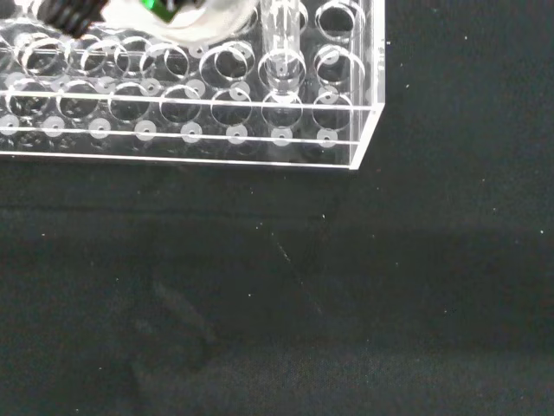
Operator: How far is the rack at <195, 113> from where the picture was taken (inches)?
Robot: Roughly 11.0 in.
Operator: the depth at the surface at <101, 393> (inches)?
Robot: The camera is 9.7 in from the surface at <101, 393>.
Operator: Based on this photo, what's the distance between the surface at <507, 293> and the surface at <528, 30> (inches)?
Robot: Close to 6.0 in.
